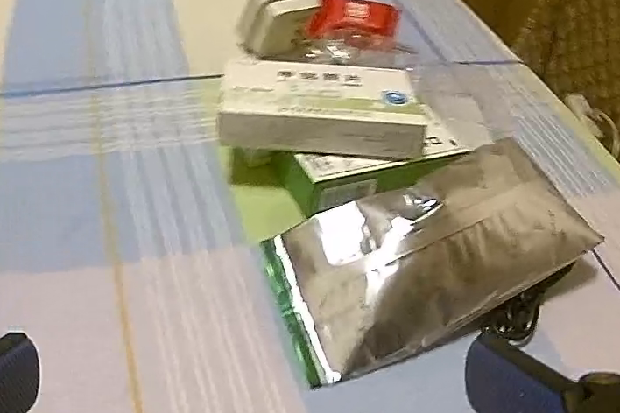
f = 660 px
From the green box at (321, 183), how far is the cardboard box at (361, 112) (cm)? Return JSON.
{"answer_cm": 4.9}
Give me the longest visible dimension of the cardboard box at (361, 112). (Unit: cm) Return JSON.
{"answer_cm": 12.5}
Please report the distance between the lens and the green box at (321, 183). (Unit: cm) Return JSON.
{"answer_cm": 38.1}
